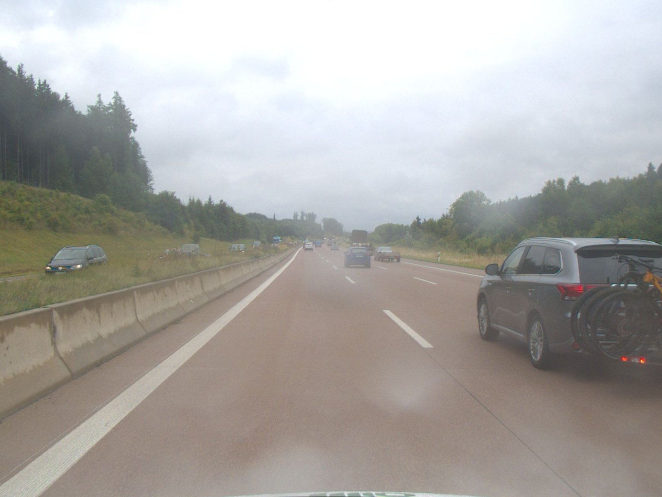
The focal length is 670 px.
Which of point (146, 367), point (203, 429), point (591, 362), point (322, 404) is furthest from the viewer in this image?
point (146, 367)

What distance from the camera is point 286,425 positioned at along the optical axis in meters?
5.79

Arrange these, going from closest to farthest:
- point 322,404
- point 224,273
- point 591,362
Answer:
point 322,404, point 591,362, point 224,273

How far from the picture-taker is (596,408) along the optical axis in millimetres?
6457

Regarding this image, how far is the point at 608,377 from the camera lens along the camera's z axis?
6.75m

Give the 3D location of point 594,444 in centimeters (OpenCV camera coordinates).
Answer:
(207, 147, 527)

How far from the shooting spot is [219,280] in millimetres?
20953

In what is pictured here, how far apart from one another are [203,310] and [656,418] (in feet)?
38.1

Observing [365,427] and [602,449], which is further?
[365,427]

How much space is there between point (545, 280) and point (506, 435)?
3.64 m

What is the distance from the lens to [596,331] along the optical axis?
279 inches

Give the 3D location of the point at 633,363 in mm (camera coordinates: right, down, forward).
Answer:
(2873, 1042, 6368)

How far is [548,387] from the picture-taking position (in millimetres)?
7457

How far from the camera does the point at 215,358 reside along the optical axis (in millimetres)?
9309

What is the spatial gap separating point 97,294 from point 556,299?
6306 millimetres

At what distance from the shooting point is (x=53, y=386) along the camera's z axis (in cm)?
697

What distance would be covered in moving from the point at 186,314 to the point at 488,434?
9882 mm

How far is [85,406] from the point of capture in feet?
21.0

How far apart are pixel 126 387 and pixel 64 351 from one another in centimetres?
98

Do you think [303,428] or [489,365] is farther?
[489,365]

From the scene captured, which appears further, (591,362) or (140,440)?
(591,362)

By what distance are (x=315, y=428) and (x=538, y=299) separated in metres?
4.36

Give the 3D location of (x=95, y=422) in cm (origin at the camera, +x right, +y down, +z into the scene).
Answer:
(-206, 145, 584)
